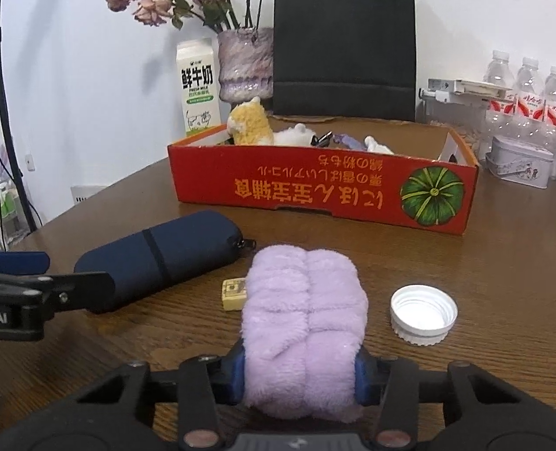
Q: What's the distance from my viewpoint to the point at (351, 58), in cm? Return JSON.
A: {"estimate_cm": 48.8}
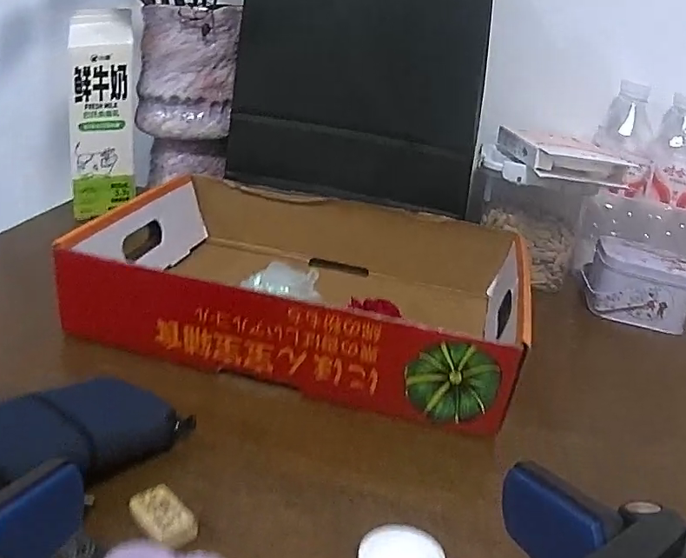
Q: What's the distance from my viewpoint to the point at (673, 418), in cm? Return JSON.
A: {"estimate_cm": 44.0}
